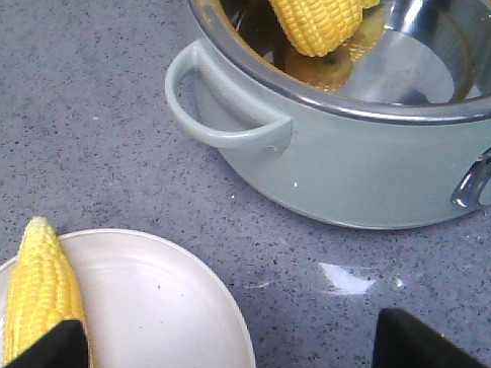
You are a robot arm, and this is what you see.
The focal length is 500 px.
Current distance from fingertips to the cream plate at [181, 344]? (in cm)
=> 20.5
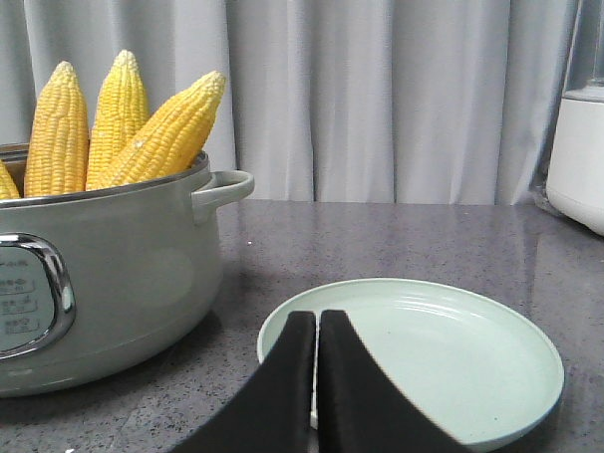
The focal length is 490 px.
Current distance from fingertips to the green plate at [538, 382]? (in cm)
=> 23.6
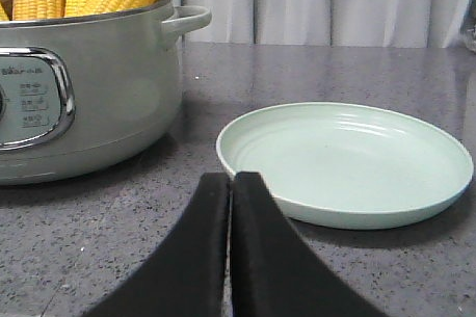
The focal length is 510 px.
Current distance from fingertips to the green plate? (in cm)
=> 32.8
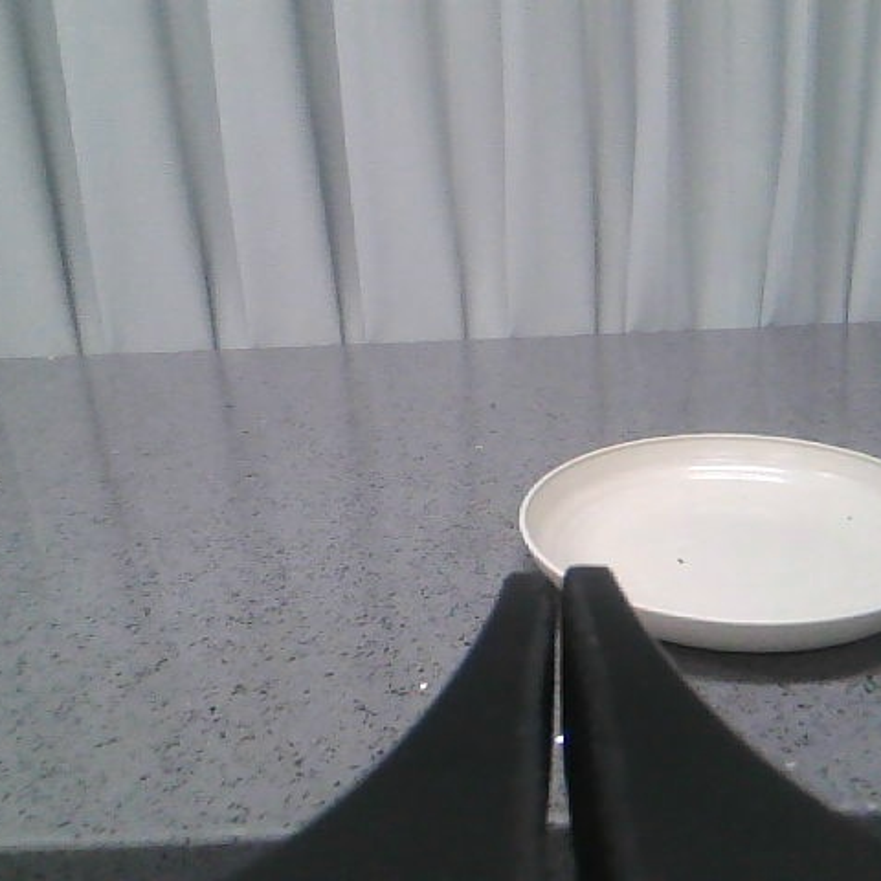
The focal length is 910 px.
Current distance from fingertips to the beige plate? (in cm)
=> 32.7
